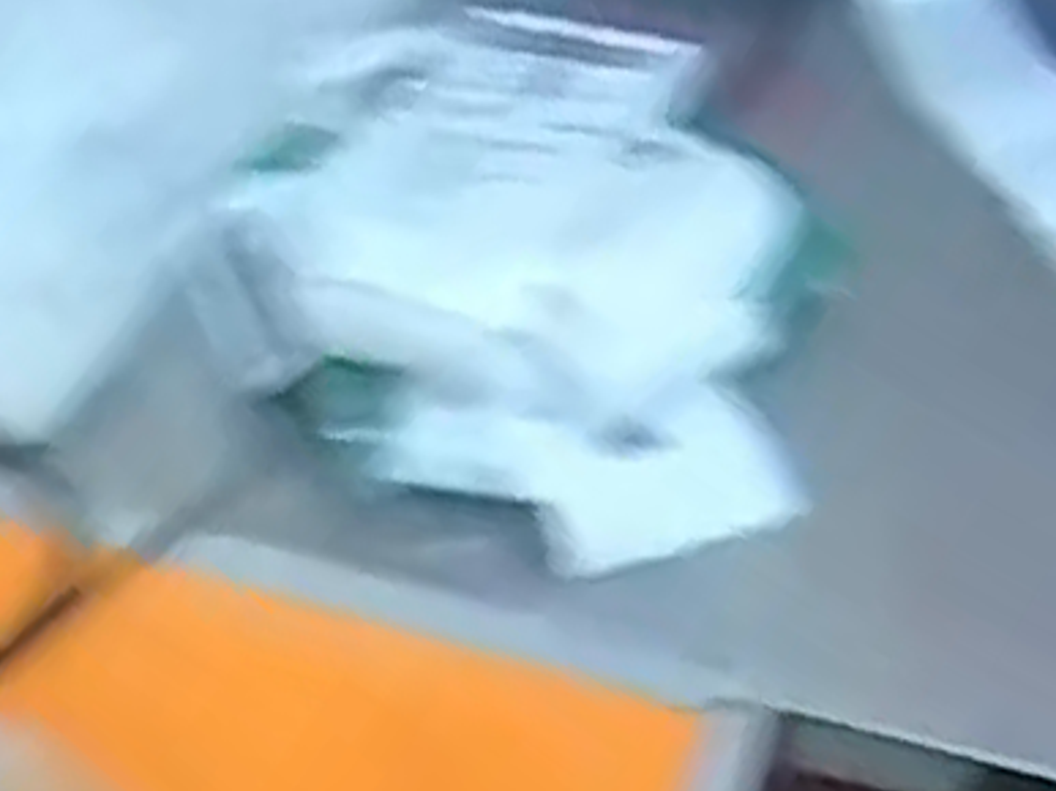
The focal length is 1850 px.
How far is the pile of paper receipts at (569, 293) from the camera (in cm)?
61.4
